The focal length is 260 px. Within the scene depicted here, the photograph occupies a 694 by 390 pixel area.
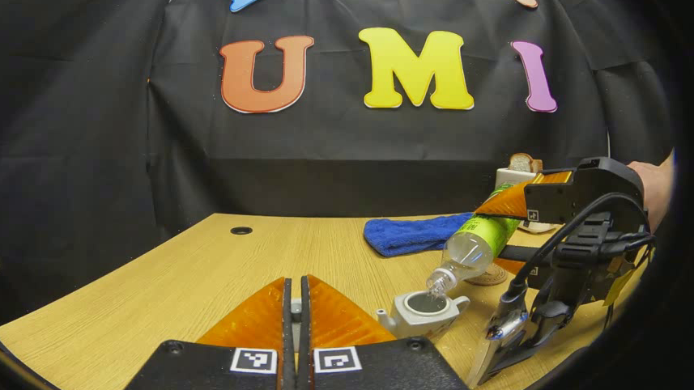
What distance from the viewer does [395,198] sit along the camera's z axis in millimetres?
732

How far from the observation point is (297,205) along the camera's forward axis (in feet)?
2.41

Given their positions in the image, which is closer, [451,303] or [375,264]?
[451,303]

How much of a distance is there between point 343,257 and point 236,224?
12.98 inches

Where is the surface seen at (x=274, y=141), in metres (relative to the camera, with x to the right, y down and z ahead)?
(-0.204, -0.173, 0.695)

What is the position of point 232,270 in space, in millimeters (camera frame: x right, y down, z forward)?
(-182, 147, 382)

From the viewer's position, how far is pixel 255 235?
0.56 meters

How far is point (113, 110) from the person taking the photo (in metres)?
0.49

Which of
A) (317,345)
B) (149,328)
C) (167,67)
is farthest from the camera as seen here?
(167,67)

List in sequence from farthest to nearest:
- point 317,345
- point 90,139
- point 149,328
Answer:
point 90,139, point 149,328, point 317,345

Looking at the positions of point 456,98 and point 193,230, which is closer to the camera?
point 193,230

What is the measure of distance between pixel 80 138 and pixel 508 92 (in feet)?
4.22

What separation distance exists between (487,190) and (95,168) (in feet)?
3.83

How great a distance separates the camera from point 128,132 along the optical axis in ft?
1.85

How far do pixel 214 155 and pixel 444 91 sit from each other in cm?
72.8

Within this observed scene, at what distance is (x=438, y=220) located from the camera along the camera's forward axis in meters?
0.60

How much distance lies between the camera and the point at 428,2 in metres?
0.63

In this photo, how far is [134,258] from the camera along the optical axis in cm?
59.6

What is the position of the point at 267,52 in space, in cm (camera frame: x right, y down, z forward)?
(-22.9, -50.3, 66.4)

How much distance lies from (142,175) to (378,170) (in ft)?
2.43

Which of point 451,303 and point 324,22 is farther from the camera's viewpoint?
point 324,22

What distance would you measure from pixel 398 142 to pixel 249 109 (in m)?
0.45

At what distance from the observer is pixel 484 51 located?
0.64 m
